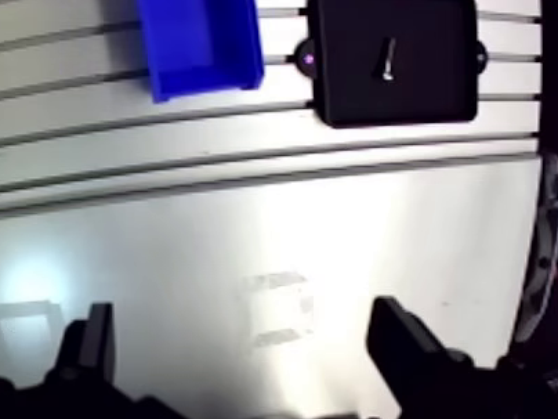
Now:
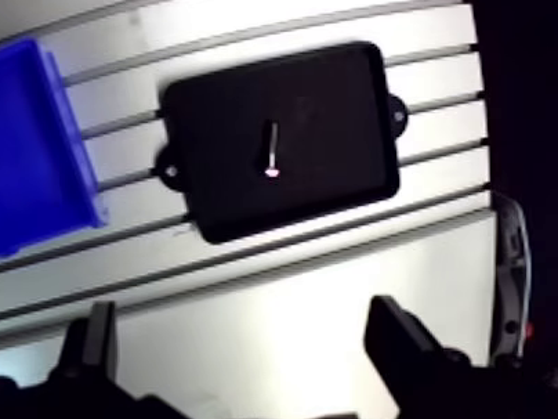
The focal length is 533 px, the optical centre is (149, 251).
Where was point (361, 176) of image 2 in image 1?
[448, 99]
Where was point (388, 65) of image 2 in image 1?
[479, 17]
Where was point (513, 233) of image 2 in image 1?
[552, 178]
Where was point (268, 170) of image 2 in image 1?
[385, 74]
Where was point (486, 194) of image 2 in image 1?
[535, 141]
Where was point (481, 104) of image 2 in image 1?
[539, 66]
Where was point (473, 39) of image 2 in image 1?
[538, 13]
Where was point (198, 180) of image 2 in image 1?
[329, 71]
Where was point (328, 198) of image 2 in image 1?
[421, 112]
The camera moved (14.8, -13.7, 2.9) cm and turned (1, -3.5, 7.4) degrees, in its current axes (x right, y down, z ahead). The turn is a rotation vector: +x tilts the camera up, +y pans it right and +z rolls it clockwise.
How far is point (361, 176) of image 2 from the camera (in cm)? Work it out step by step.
In image 1: (448, 99)
Lens distortion: too large to triangulate
Estimated depth: about 47.4 cm
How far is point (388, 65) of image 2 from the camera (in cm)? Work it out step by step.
In image 1: (479, 17)
Lens distortion: too large to triangulate
Estimated depth: about 44.2 cm
